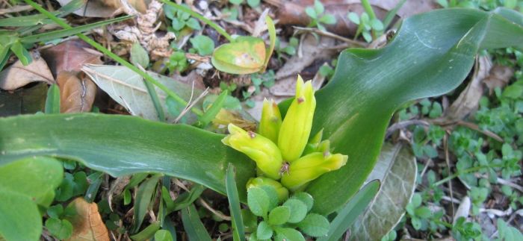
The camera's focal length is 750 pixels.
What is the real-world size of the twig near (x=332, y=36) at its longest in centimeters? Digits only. 3.1
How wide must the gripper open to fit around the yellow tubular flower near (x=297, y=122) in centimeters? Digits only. 0.9
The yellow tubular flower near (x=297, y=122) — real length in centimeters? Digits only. 2.6
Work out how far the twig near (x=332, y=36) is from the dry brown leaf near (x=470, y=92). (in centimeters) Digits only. 6.1
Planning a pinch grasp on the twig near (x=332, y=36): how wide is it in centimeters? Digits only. 0.2
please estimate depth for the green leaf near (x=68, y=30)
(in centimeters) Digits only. 25.7
